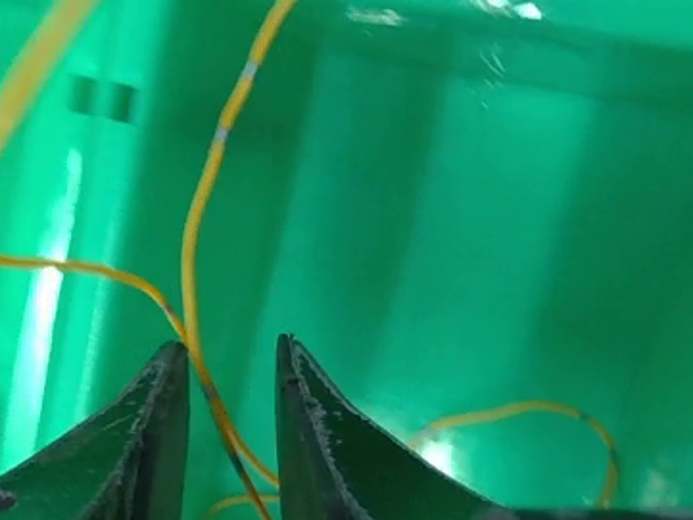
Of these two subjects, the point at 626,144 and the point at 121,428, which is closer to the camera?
the point at 121,428

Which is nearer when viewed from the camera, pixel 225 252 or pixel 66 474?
pixel 66 474

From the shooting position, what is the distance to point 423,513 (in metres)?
0.07

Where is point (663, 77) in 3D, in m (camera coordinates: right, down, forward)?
(0.056, -0.033, 0.141)

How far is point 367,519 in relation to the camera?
68 mm

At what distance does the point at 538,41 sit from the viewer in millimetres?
125

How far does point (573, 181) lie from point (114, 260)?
0.369 feet

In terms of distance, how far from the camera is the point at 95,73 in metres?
0.14

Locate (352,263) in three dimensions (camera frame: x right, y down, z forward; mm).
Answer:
(1, 1, 205)

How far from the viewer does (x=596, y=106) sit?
18.7 cm

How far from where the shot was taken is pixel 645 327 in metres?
0.19

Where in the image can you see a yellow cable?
(214, 152)

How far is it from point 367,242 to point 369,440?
0.11m

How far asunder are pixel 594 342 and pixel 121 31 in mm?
131

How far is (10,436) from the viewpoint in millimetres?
147

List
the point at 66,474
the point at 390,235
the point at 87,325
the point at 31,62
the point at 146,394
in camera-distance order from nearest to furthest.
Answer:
the point at 66,474
the point at 146,394
the point at 87,325
the point at 390,235
the point at 31,62

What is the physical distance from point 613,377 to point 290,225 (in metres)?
0.09

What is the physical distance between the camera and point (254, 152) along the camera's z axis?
0.593ft
